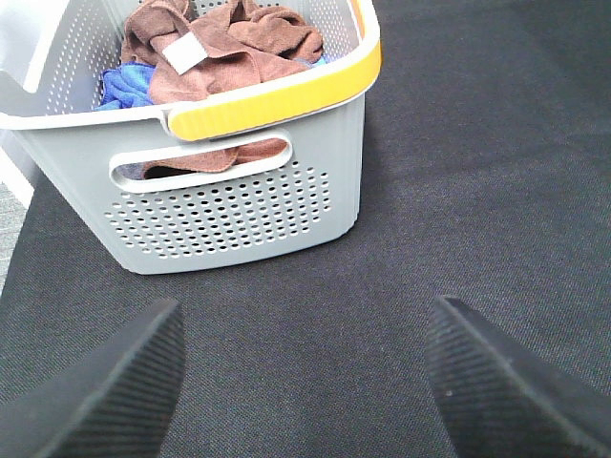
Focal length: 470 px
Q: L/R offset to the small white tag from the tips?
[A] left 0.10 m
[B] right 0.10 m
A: [A] left 0.10 m
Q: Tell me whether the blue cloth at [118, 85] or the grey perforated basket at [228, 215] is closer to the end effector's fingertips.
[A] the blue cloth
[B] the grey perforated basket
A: [B] the grey perforated basket
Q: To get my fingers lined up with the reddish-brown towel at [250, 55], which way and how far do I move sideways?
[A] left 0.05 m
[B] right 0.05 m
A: [A] left 0.05 m
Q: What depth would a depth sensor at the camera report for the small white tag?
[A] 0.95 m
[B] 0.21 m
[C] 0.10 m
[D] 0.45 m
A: [D] 0.45 m
